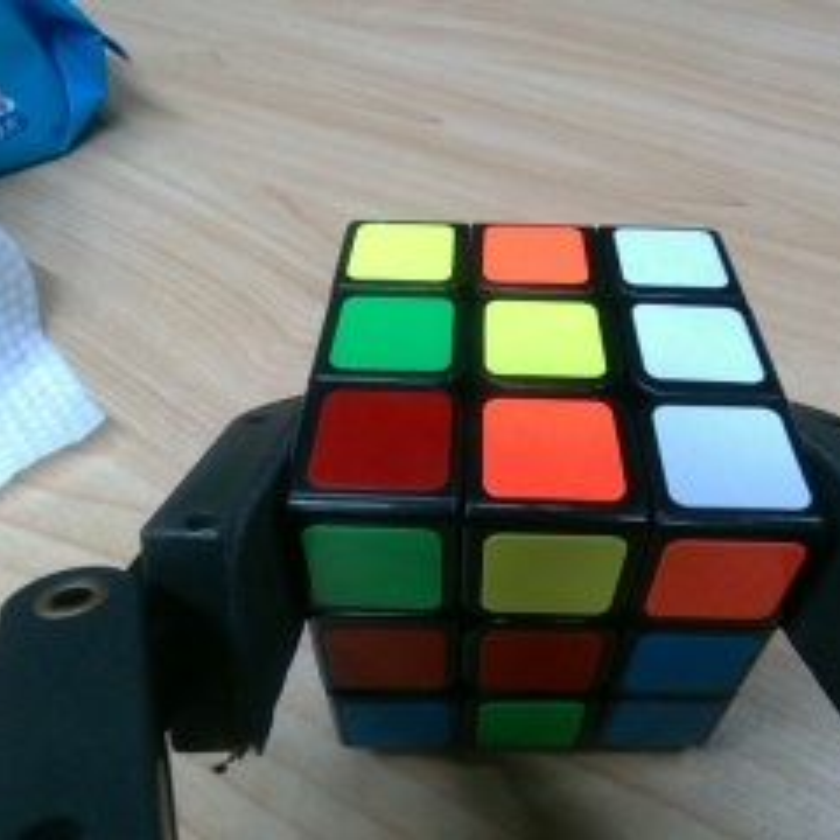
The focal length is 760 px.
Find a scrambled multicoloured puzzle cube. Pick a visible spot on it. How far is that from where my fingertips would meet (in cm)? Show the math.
Where the fingertips would meet: at (517, 463), depth ≈ 11.2 cm
Scrambled multicoloured puzzle cube: at (554, 505), depth ≈ 6.8 cm
Forward = object depth - fingertip depth = 6.8 - 11.2 = -4.4 cm
Right of the fingertips ≈ 0.0 cm
Down from the fingertips ≈ 0.1 cm
Straight-line distance = √(forward² + right² + down²) = √((-4.4)² + 0.0² + 0.1²) = 4.4 cm
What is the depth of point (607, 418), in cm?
7.5
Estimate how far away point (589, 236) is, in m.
0.096
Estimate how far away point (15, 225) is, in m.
0.212
